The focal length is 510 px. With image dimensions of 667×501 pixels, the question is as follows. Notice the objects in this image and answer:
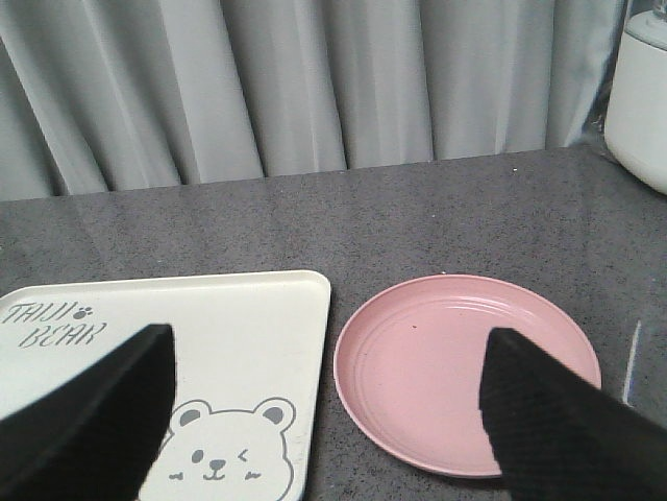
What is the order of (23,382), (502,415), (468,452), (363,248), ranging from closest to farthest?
(502,415), (468,452), (23,382), (363,248)

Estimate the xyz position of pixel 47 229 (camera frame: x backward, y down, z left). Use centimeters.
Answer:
(-74.2, -0.8, 40.5)

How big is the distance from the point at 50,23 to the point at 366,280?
55.0 cm

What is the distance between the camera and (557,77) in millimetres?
695

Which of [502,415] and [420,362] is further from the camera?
[420,362]

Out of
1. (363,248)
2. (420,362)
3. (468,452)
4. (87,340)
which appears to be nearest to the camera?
(468,452)

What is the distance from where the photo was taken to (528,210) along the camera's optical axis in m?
0.616

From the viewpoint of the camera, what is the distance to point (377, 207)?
0.672 m

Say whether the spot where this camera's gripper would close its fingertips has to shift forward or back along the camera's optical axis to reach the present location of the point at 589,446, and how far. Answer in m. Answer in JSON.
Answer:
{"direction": "back", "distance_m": 0.044}

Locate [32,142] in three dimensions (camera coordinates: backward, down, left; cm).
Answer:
(-79.7, -14.1, 45.8)

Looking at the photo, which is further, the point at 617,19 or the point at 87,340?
the point at 617,19

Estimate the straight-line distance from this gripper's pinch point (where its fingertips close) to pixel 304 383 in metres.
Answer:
0.328

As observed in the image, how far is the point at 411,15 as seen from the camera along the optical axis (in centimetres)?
64.1

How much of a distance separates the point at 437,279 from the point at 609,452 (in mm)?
421

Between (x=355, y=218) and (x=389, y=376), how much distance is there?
265 mm

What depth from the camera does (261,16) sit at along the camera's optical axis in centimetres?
67.5

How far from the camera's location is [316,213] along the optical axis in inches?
26.68

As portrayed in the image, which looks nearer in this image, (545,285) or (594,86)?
(545,285)

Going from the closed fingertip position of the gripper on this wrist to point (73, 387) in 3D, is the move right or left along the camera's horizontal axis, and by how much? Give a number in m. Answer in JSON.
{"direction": "left", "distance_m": 0.043}

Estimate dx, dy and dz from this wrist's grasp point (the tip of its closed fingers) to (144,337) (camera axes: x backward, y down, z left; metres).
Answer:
(0.014, -0.009, 0.039)

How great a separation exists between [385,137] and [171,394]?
67.6cm

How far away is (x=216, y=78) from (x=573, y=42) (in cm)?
47.0

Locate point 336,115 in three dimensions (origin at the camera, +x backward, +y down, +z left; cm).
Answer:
(-73.1, -16.9, -0.5)

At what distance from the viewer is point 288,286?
544mm

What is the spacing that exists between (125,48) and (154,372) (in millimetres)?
692

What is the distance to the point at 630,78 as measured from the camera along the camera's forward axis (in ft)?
1.925

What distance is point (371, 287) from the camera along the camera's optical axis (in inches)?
21.01
